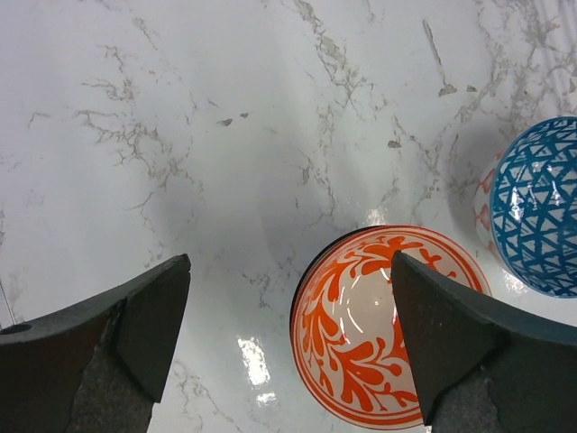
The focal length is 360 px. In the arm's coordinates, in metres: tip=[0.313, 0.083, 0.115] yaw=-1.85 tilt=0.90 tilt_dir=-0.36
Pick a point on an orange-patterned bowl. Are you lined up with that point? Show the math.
Orange-patterned bowl: pixel (349, 352)
Where the gripper would land if lowered straight down: (276, 245)
Offset right in the image ~ 0.044 m
Offset up in the image ~ -0.066 m
Image right, in the arm's axes = (cos(yaw), sin(yaw)) = (cos(-1.85), sin(-1.85)) = (-0.276, -0.961)
Image up, in the arm's axes = (-sin(yaw), cos(yaw)) = (0.961, -0.276)
Move = offset right * image right + offset up * image up = 0.044 * (-0.276, -0.961) + (-0.066) * (0.961, -0.276) = (-0.076, -0.024) m
Goal = tip + move = (0.313, 0.083) + (-0.076, -0.024) = (0.237, 0.059) m
Length of the move = sqrt((-0.076)**2 + (-0.024)**2) = 0.080 m
Lined up (within 0.02 m)? 0.080 >= 0.02, so no
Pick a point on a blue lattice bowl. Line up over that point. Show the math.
Blue lattice bowl: pixel (534, 187)
Where the gripper would land if lowered straight down: (276, 245)
Offset right in the image ~ 0.154 m
Offset up in the image ~ 0.038 m
Image right, in the arm's axes = (cos(yaw), sin(yaw)) = (cos(-1.85), sin(-1.85)) = (-0.276, -0.961)
Image up, in the arm's axes = (-sin(yaw), cos(yaw)) = (0.961, -0.276)
Move = offset right * image right + offset up * image up = 0.154 * (-0.276, -0.961) + 0.038 * (0.961, -0.276) = (-0.006, -0.158) m
Goal = tip + move = (0.313, 0.083) + (-0.006, -0.158) = (0.307, -0.075) m
Length of the move = sqrt((-0.006)**2 + (-0.158)**2) = 0.158 m
Lined up before moving (within 0.02 m)? 0.158 >= 0.02, so no
